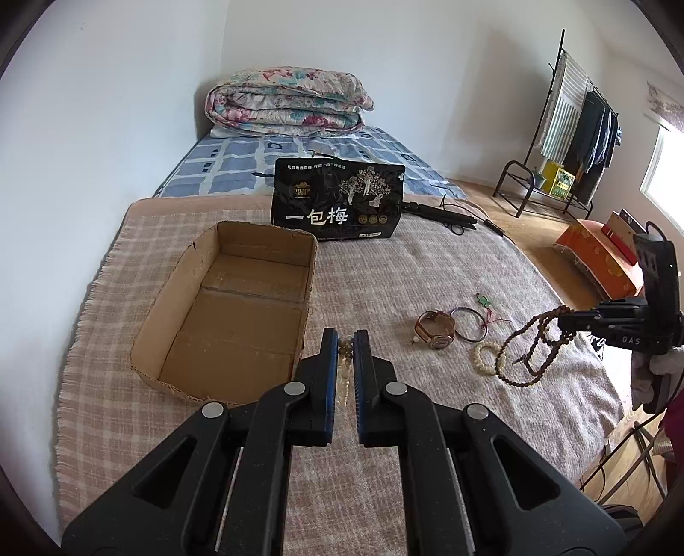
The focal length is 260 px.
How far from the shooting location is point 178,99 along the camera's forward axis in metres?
0.623

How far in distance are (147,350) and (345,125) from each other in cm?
118.2

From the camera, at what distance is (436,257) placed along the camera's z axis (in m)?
0.507

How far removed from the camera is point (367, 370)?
0.091 meters

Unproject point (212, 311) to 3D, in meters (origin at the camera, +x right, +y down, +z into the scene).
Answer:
(-0.175, 0.056, 0.319)

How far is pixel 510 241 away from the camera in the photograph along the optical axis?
63.4cm

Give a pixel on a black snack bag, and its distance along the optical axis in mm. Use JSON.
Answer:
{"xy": [338, 205], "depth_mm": 454}

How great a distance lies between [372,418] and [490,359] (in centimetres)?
35.2

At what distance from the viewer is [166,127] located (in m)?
0.586

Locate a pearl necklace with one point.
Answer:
[343, 372]

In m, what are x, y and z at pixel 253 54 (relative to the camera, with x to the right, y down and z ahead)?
(-0.511, -1.227, 1.064)

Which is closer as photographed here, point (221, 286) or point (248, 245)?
point (221, 286)

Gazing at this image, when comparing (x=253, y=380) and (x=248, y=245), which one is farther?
(x=248, y=245)

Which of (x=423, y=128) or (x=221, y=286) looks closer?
(x=221, y=286)

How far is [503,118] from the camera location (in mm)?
1626

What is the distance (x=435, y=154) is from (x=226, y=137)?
1511 millimetres

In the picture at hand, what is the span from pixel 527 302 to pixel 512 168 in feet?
6.476

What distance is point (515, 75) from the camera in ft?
4.427

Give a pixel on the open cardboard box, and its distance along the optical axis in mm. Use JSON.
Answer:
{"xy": [171, 291], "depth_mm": 276}

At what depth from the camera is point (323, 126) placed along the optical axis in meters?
1.072

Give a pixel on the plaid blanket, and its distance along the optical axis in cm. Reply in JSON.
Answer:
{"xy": [385, 265], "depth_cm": 45.7}
